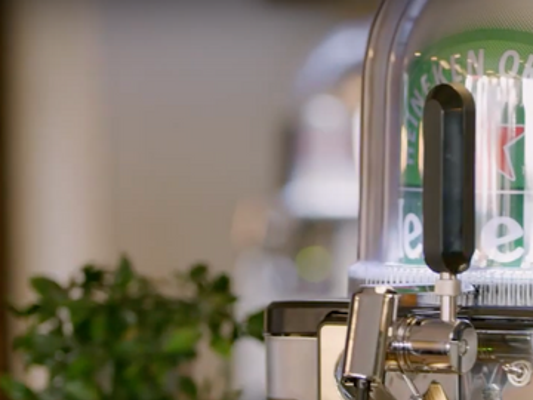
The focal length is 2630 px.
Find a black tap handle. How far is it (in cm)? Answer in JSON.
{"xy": [449, 178], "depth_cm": 170.2}
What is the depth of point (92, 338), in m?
2.13
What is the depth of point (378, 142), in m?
1.95
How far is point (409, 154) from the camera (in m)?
1.91
